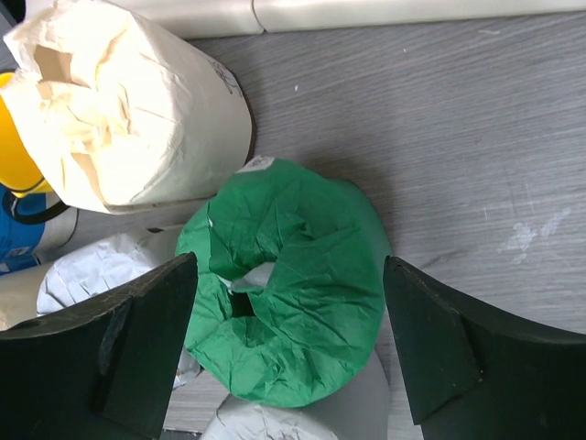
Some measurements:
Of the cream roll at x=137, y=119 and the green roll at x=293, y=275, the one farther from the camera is the cream roll.
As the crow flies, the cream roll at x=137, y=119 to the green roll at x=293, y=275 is 11.6 centimeters.
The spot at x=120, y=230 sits 34.5 centimeters from the camera.
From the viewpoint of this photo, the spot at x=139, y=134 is 18.7 centimeters away.
